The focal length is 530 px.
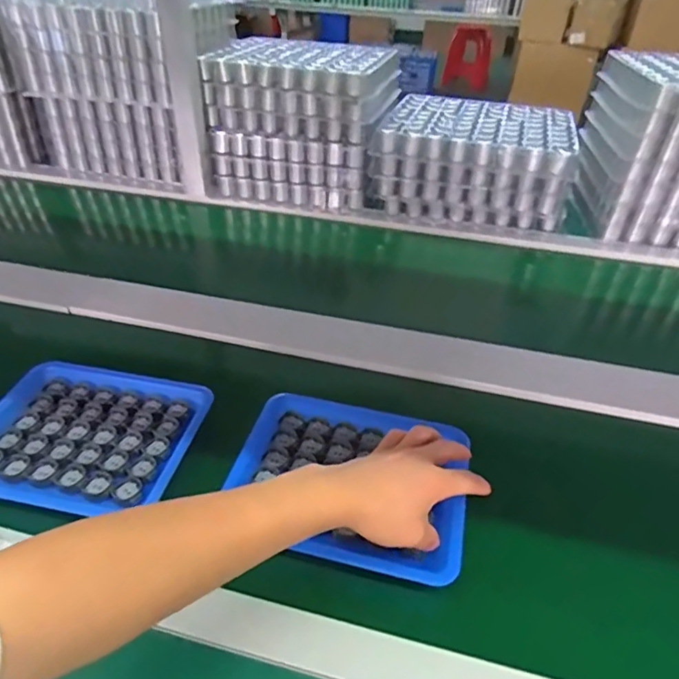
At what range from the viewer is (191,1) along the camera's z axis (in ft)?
2.800

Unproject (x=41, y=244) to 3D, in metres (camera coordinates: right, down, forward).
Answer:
(-0.662, -0.211, 1.171)

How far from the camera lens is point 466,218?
3.049ft

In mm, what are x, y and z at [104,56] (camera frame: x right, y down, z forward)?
(-408, -490, 913)

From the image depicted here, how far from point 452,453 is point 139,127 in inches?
33.43

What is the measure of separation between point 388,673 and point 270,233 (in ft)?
2.613

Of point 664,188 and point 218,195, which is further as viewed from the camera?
point 218,195

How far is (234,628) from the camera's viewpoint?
0.402 metres

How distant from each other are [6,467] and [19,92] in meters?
0.790

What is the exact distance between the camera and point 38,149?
1.061 meters

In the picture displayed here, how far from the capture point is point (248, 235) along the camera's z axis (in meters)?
1.030

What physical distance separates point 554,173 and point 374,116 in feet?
1.032

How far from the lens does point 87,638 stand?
11.13 inches

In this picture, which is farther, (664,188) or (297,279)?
(297,279)

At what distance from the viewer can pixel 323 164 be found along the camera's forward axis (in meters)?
0.931

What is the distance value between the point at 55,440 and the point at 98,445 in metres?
0.045

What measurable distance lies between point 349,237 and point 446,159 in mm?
236

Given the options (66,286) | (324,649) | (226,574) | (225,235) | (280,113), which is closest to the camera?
(226,574)

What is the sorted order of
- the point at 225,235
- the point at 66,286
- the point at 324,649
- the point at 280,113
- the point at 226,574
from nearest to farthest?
the point at 226,574 → the point at 324,649 → the point at 66,286 → the point at 280,113 → the point at 225,235

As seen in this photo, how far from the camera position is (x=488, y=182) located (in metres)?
0.875

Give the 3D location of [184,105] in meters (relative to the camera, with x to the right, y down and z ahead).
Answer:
(-0.265, -0.401, 0.904)

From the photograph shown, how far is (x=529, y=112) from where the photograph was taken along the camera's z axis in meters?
0.973

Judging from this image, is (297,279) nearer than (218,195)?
No
